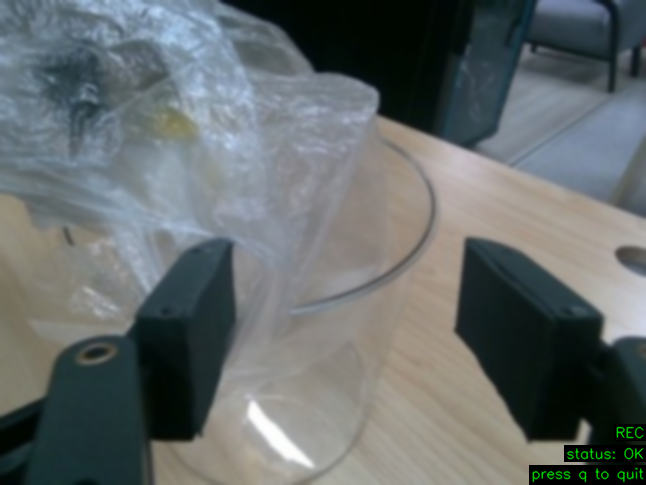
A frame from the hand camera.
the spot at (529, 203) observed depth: 497 millimeters
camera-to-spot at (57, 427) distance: 49 millimeters
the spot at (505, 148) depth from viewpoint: 2112 millimeters
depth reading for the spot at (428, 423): 281 millimeters
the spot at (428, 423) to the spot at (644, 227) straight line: 358 millimeters
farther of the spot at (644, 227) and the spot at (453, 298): The spot at (644, 227)
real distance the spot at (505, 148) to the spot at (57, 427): 2300 millimeters
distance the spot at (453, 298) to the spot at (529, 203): 198 millimeters
